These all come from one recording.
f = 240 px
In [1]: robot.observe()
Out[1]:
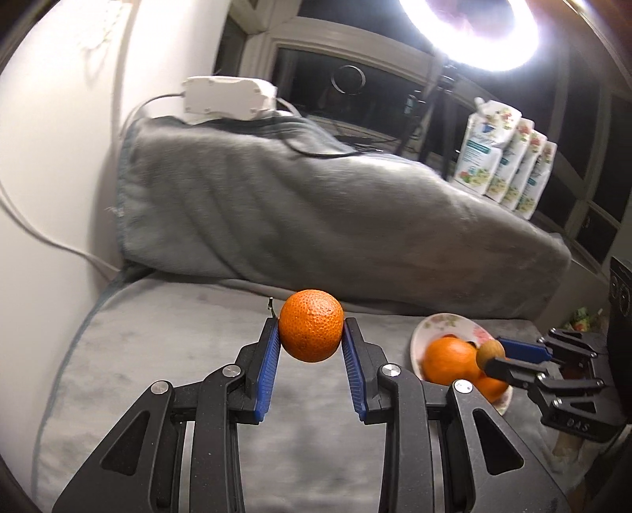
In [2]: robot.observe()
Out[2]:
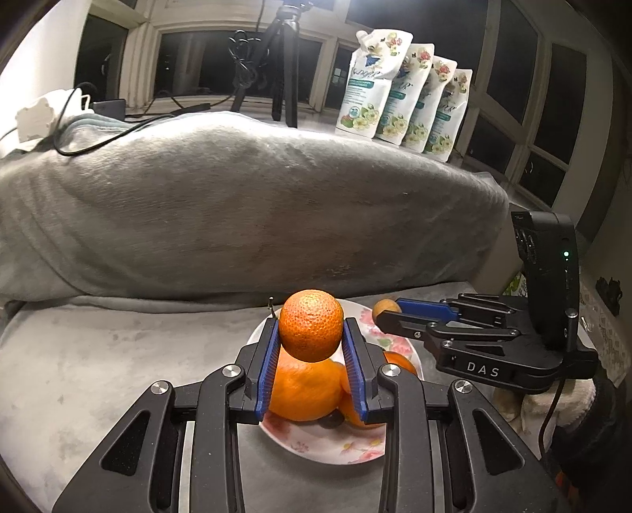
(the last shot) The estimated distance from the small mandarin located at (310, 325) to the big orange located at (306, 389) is 7.1 cm.
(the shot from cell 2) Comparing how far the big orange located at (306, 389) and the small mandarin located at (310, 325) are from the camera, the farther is the big orange.
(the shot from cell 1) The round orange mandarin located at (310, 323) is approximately 3.1 cm in width.
